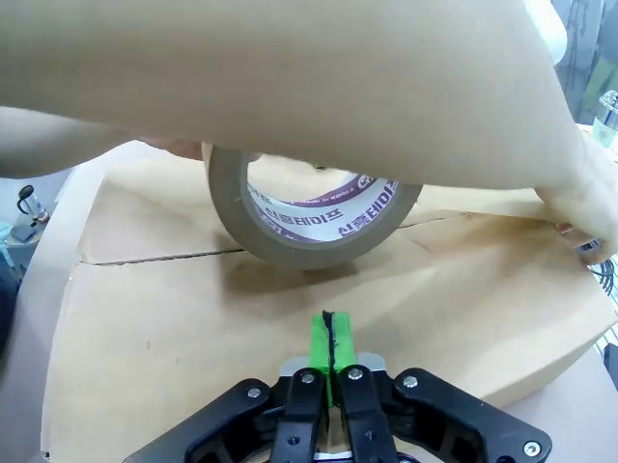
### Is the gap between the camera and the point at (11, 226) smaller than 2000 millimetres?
Yes.

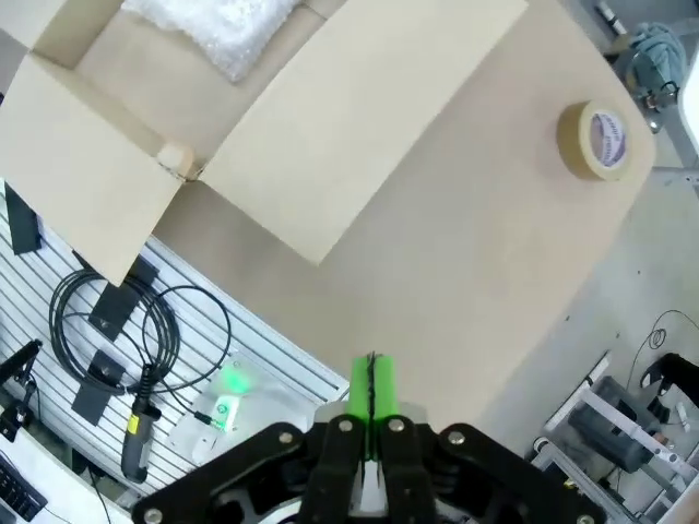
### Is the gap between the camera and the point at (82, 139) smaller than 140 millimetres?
No.

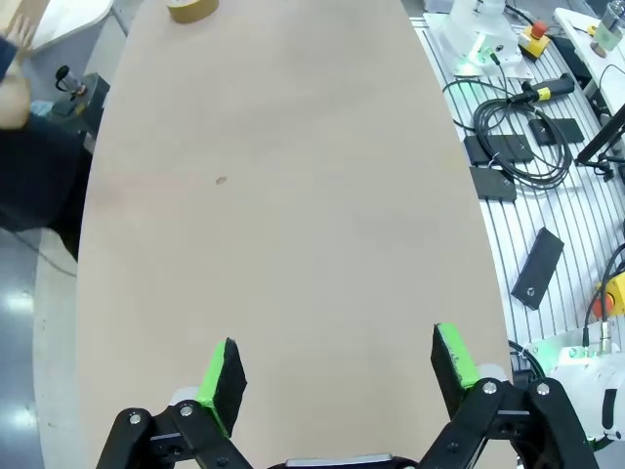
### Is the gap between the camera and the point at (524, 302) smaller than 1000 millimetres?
Yes.

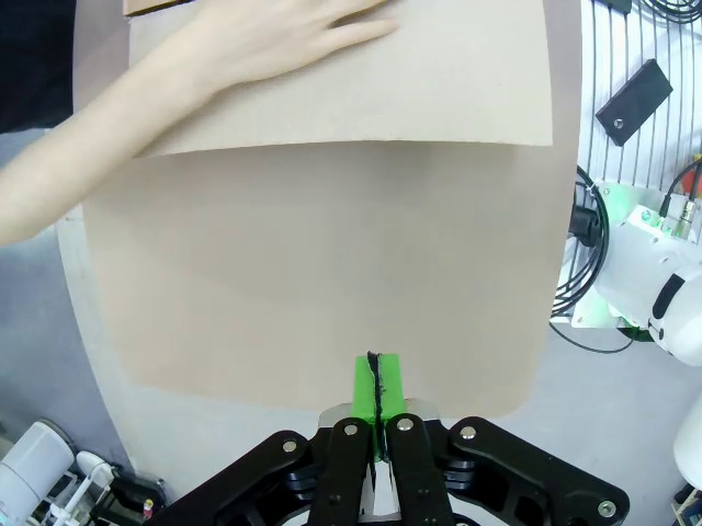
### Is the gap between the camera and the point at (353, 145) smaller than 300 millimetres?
No.

